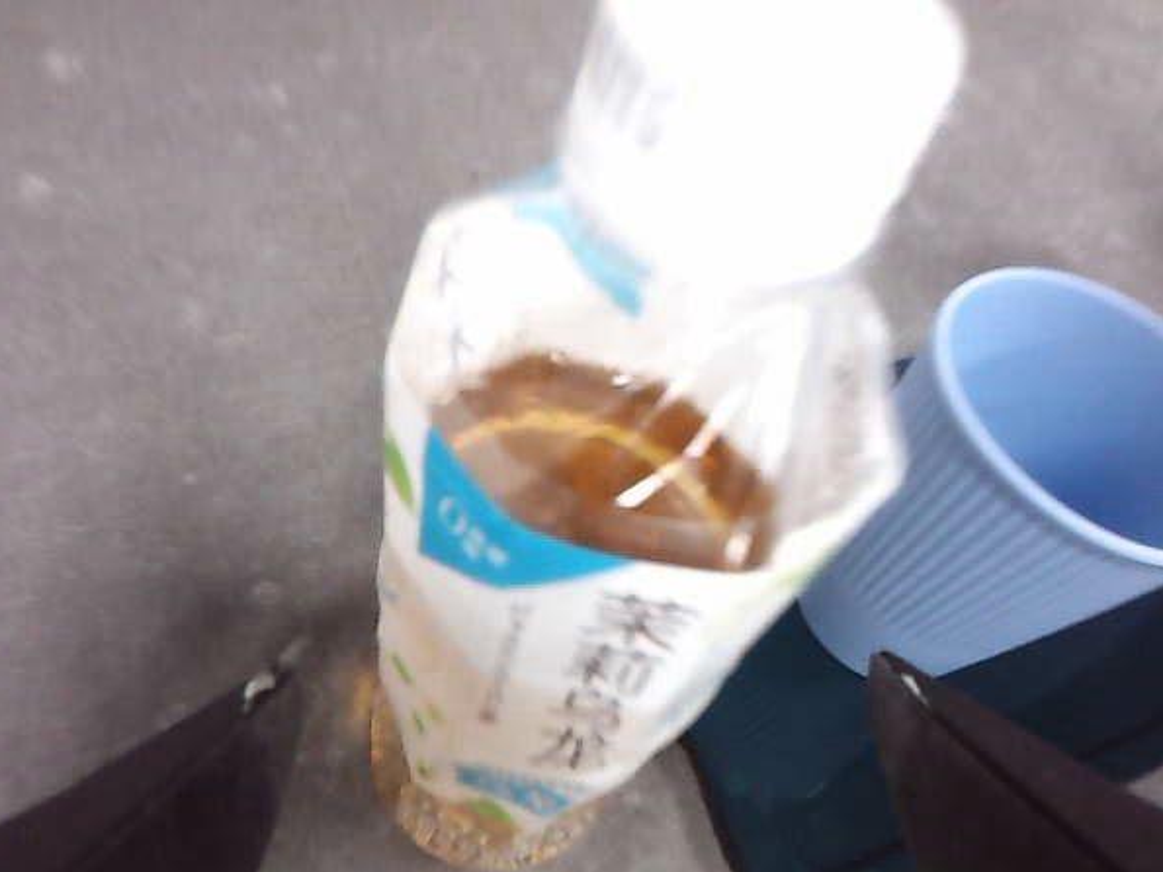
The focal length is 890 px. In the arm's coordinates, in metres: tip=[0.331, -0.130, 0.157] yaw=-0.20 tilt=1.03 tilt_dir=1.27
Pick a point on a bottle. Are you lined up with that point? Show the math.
Bottle: at (610, 530)
Spot straight below the gripper: (594, 684)
Gap right in the picture ≈ -0.005 m
Gap up in the picture ≈ -0.003 m
Picture right, in the arm's axes = (cos(yaw), sin(yaw)) = (cos(-0.20), sin(-0.20)) = (0.980, -0.199)
Picture up, in the arm's axes = (-sin(yaw), cos(yaw)) = (0.199, 0.980)
Move = gap right × picture right + gap up × picture up = -0.005 × (0.980, -0.199) + (-0.003) × (0.199, 0.980) = (-0.005, -0.002) m
Goal = tip + move = (0.331, -0.130) + (-0.005, -0.002) = (0.326, -0.132) m
Length of the move = √((-0.005)² + (-0.002)²) = 0.005 m
Lined up (within 0.02 m)? 0.005 < 0.02, so yes
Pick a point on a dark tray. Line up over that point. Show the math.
Dark tray: at (825, 781)
Spot straight below the gripper: (594, 684)
Gap right in the picture ≈ 0.089 m
Gap up in the picture ≈ 0.034 m (measured parallel to the ground, though from here the point appears below the landing spot)
Picture right, in the arm's axes = (cos(yaw), sin(yaw)) = (cos(-0.20), sin(-0.20)) = (0.980, -0.199)
Picture up, in the arm's axes = (-sin(yaw), cos(yaw)) = (0.199, 0.980)
Move = gap right × picture right + gap up × picture up = 0.089 × (0.980, -0.199) + 0.034 × (0.199, 0.980) = (0.094, 0.016) m
Goal = tip + move = (0.331, -0.130) + (0.094, 0.016) = (0.425, -0.114) m
Length of the move = √(0.094² + 0.016²) = 0.095 m
Lined up before the move (within 0.02 m)? 0.095 ≥ 0.02, so no
